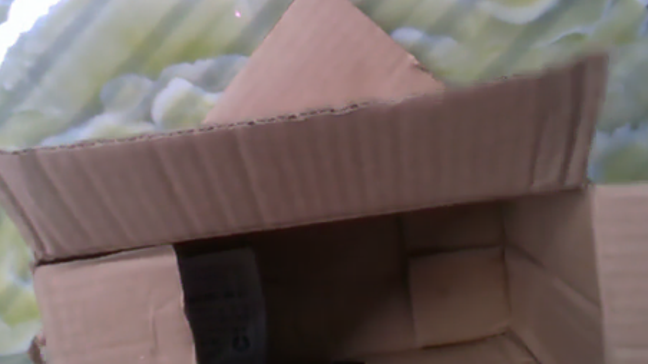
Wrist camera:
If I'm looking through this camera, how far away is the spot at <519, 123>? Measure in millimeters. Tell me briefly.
The distance between the lens and the spot at <519, 123> is 211 mm.
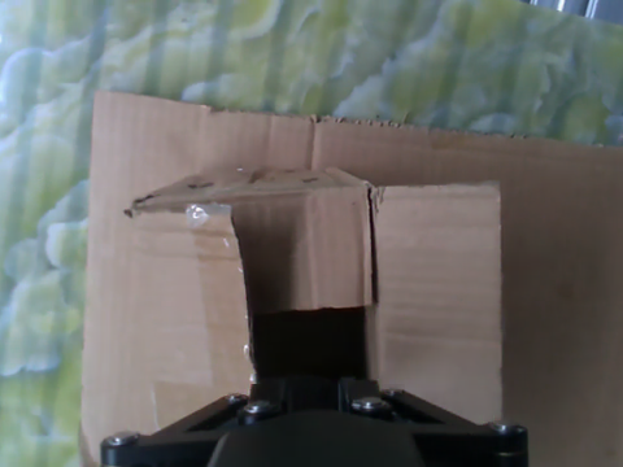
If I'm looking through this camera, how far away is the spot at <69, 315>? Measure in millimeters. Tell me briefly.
The distance between the lens and the spot at <69, 315> is 437 mm.
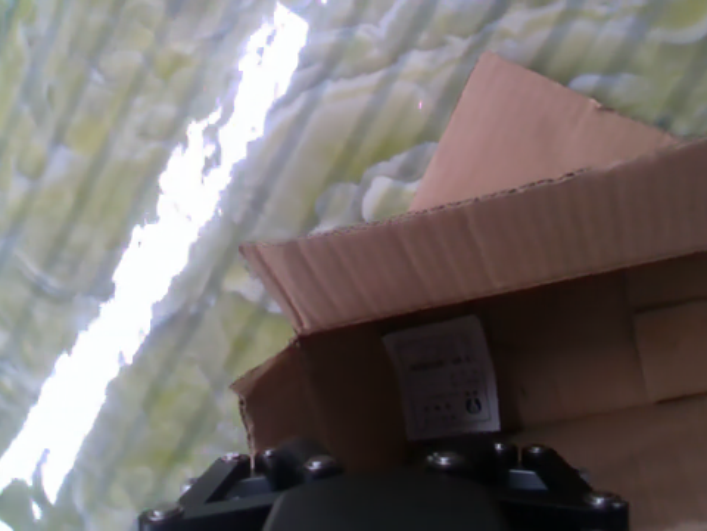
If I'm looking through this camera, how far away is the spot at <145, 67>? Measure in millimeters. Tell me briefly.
The distance between the lens and the spot at <145, 67> is 476 mm.
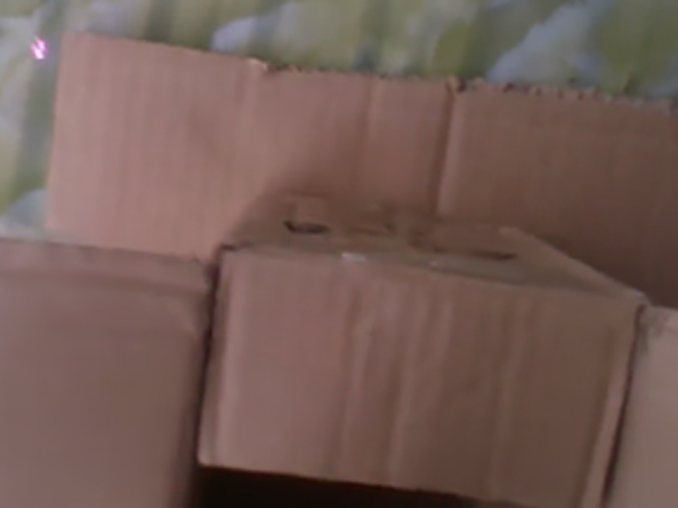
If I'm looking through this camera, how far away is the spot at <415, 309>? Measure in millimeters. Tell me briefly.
The distance between the lens and the spot at <415, 309> is 238 mm.
